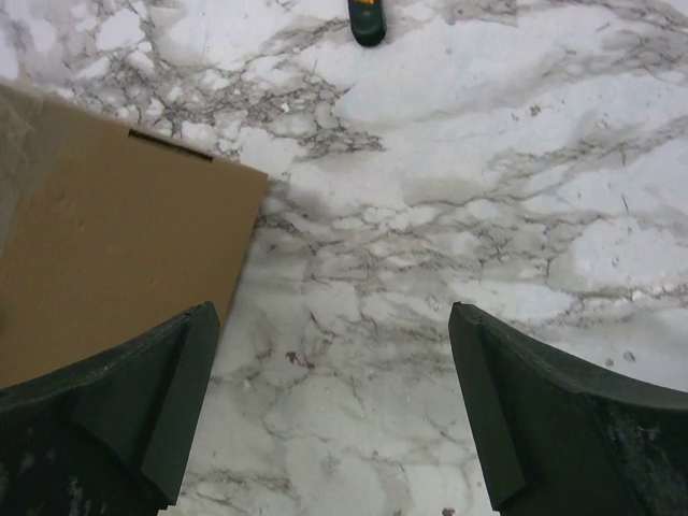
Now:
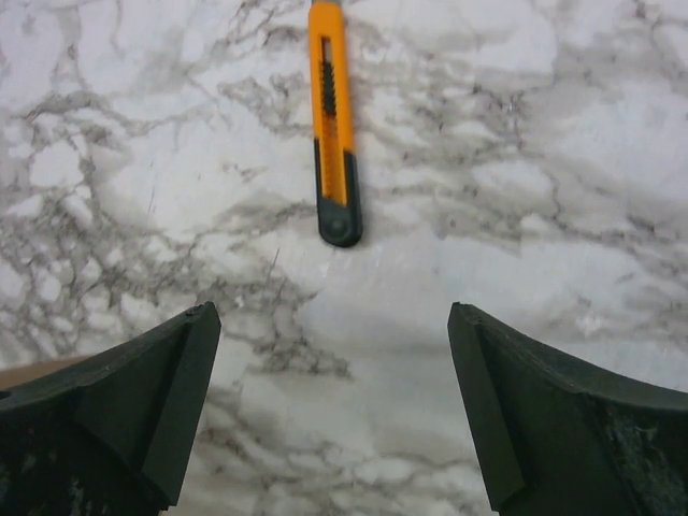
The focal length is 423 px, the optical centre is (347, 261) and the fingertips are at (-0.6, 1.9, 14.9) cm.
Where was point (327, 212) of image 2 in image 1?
[357, 11]
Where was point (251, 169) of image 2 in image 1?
[289, 1]
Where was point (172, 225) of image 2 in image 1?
[224, 58]
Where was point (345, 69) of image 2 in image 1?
out of view
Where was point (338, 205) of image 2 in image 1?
[366, 4]
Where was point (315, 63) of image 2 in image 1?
out of view
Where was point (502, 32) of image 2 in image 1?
out of view
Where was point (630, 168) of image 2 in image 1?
out of view
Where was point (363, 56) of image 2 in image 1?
out of view
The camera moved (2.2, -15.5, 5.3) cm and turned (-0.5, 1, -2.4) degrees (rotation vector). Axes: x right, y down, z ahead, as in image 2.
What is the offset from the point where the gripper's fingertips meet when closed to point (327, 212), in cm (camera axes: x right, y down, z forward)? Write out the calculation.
Match in image 1: (357, 11)
Lens distortion: small
With the camera's turn undone = (357, 11) rotated by (0.5, -1, 2.4) degrees = (360, 7)
Parallax in y = 7 - 212 = -205 px
Pixels from centre = 7 - 261 = -254 px
Depth = (focal length * move down - pixels from centre * move ahead) / parallax = (423 * (-15.5) - (-254) * 5.3) / (-205) = (-6556.5 - (-1346.2)) / (-205) = -5210.3 / (-205) = 25.4 cm
Right of the camera = (x - centre x) * depth / focal length = (327 - 347) * 25.4 / 423 = -1.2 cm
Down from the camera = (y - centre y) * depth / focal length = (212 - 261) * 25.4 / 423 = -2.9 cm
From the fingertips = (right, down, depth) - fingertips = (-1.2, -2.9, 25.4) - (-0.6, 1.9, 14.9) = (-0.6, -4.8, 10.5) cm
Between the fingers? no
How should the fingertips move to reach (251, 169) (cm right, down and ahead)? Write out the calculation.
Match in image 1: (289, 1)
Lens distortion: small
With the camera's turn undone = (289, 1) rotated by (0.5, -1, 2.4) degrees = (292, -7)
Parallax in y = -7 - 169 = -176 px
Pixels from centre = -7 - 261 = -268 px
Depth = (focal length * move down - pixels from centre * move ahead) / parallax = (423 * (-15.5) - (-268) * 5.3) / (-176) = (-6556.5 - (-1420.4)) / (-176) = -5136.1 / (-176) = 29.2 cm
Right of the camera = (x - centre x) * depth / focal length = (251 - 347) * 29.2 / 423 = -6.6 cm
Down from the camera = (y - centre y) * depth / focal length = (169 - 261) * 29.2 / 423 = -6.4 cm
From the fingertips = (right, down, depth) - fingertips = (-6.6, -6.4, 29.2) - (-0.6, 1.9, 14.9) = (-6.0, -8.3, 14.3) cm
Between the fingers? no
